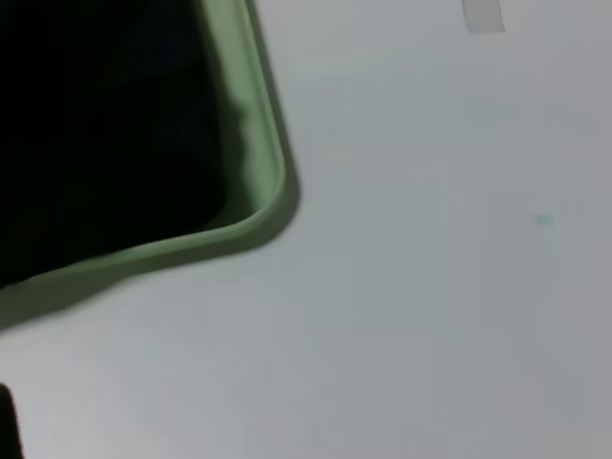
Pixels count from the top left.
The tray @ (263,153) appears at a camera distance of 43 cm.
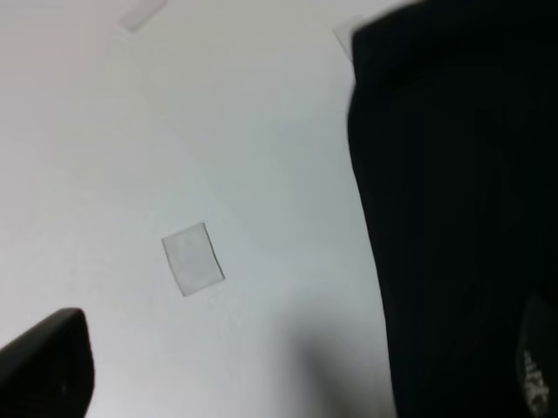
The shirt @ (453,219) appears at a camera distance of 23 cm.
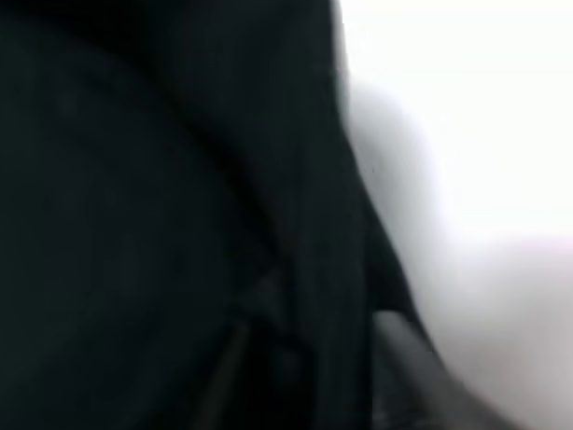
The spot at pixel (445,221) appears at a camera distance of 23 cm.
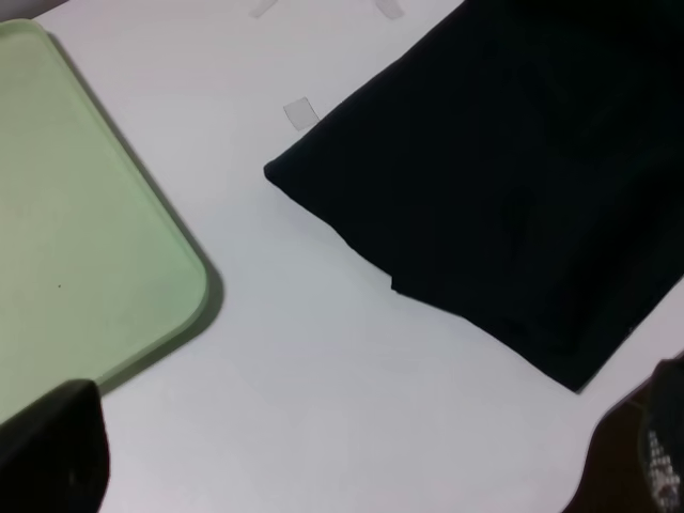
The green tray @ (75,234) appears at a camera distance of 44 cm.
